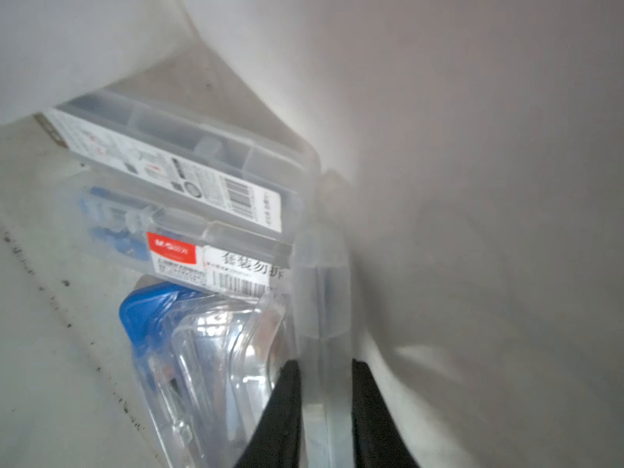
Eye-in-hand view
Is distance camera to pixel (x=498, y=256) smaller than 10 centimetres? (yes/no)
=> yes
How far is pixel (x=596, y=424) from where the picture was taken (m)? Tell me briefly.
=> Pixel (x=596, y=424) is at a depth of 0.058 metres.
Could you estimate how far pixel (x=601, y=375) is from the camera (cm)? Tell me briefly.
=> From the viewpoint of this photo, pixel (x=601, y=375) is 5.4 centimetres away.
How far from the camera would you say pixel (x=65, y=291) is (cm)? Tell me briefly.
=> From the lens, pixel (x=65, y=291) is about 13.8 centimetres away.
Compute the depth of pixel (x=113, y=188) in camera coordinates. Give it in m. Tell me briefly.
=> The distance from the camera to pixel (x=113, y=188) is 0.097 metres.
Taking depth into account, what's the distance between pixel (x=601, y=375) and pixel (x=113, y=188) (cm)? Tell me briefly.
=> Pixel (x=113, y=188) lies at a distance from pixel (x=601, y=375) of about 14.7 centimetres.
